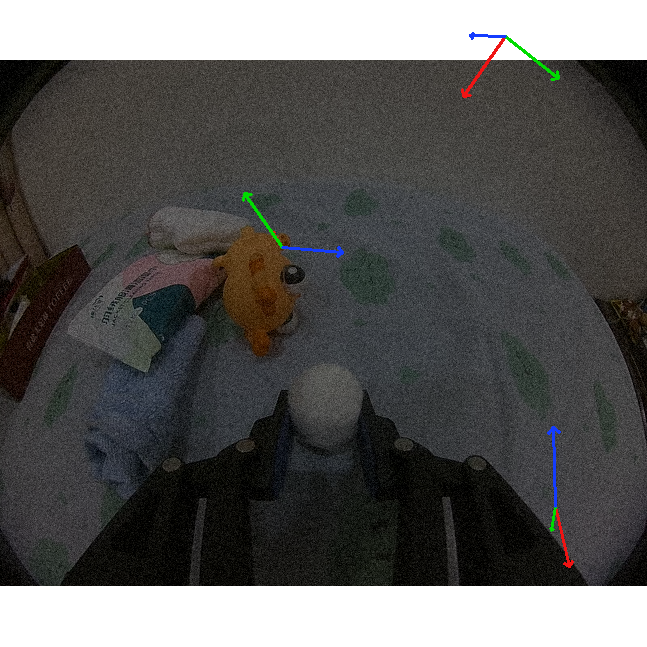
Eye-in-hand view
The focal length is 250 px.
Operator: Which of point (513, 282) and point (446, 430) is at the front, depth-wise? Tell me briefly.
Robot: That would be point (446, 430).
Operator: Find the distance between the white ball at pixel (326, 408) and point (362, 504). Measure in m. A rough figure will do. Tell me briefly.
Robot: 0.05 m or so.
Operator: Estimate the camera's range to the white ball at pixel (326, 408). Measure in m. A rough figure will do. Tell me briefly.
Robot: 0.09 m from the camera.
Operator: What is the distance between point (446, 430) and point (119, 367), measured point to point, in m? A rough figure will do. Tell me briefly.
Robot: It's about 0.17 m.
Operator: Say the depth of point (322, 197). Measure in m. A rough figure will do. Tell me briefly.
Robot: The camera is 0.29 m from point (322, 197).
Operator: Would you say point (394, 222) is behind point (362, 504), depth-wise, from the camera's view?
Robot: yes
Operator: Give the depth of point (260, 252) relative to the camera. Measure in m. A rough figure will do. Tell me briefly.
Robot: Roughly 0.13 m.
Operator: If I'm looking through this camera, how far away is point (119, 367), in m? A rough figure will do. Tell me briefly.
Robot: It's 0.10 m away.
